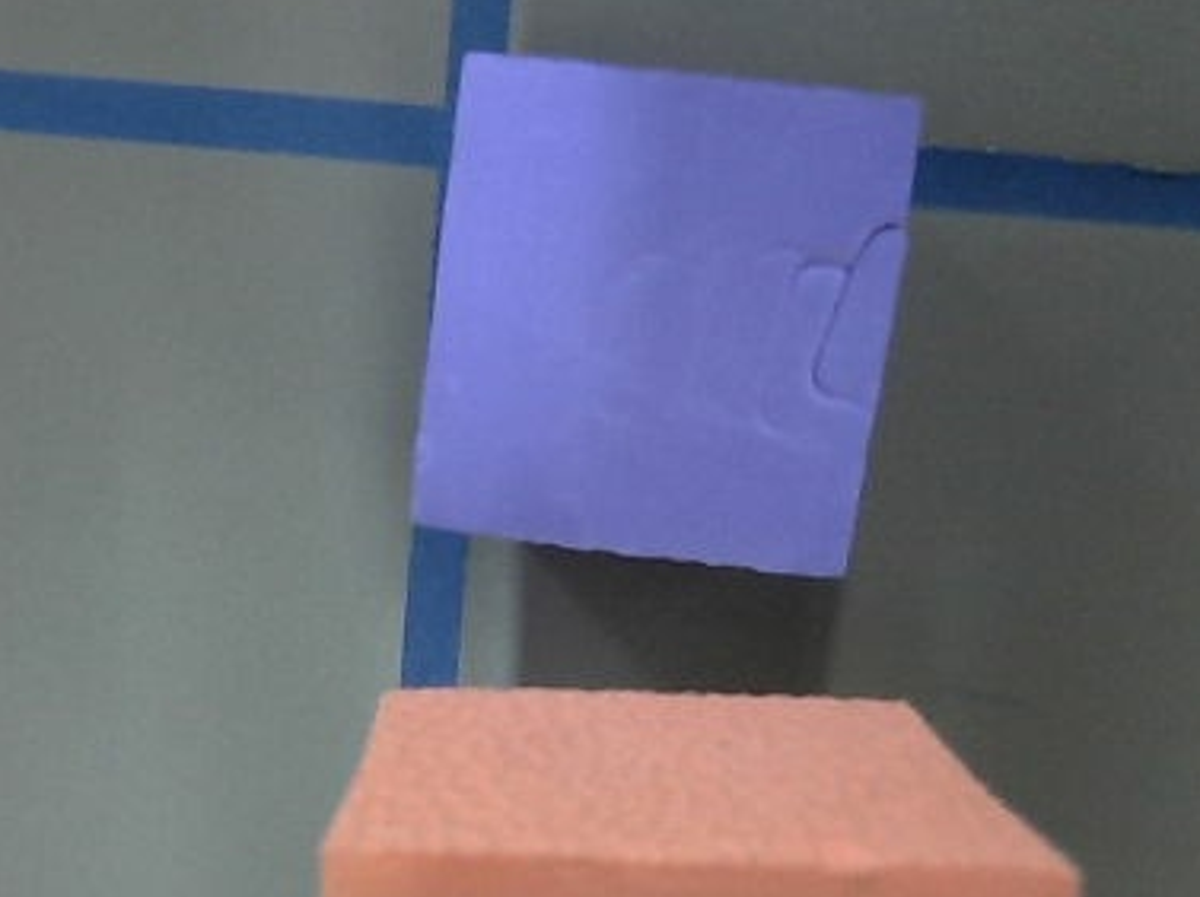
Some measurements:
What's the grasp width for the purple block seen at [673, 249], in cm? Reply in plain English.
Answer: A grasp on the purple block seen at [673, 249] requires a jaw opening of about 5.7 centimetres.
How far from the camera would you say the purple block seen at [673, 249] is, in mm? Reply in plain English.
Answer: The z-distance from the camera to the purple block seen at [673, 249] is 187 millimetres.
